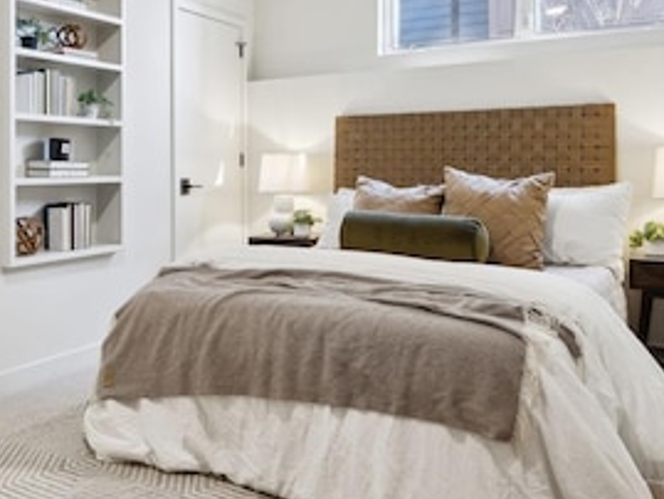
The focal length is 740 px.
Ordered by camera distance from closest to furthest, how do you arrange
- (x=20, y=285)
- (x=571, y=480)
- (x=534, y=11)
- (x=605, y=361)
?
1. (x=571, y=480)
2. (x=605, y=361)
3. (x=20, y=285)
4. (x=534, y=11)

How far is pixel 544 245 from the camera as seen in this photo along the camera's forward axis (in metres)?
3.72

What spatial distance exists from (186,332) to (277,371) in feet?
1.32

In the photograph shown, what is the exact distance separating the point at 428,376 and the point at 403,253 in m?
1.30

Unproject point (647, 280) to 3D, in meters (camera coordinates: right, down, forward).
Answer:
(1.43, 0.12, 3.63)

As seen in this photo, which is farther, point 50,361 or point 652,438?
point 50,361

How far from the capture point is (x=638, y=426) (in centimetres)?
241

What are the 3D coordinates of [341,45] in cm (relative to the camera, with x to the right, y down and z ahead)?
(5, -139, 496)

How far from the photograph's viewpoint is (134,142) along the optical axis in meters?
4.16

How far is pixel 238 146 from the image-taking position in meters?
5.13

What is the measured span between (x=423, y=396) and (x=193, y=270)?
1.14m

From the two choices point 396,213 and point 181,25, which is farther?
point 181,25

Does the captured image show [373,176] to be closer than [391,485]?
No

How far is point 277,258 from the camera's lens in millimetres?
2997

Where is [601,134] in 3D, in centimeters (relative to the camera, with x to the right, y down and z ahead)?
(141, -63, 409)

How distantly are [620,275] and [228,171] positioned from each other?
2524 millimetres

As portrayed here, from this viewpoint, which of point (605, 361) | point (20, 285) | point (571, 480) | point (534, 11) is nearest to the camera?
point (571, 480)

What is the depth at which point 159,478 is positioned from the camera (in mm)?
2540

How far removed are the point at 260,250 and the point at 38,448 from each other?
45.0 inches

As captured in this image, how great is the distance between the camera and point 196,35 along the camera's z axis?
4.62m

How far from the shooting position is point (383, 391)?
224cm

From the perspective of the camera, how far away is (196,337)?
259 centimetres

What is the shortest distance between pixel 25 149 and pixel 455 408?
2559 millimetres
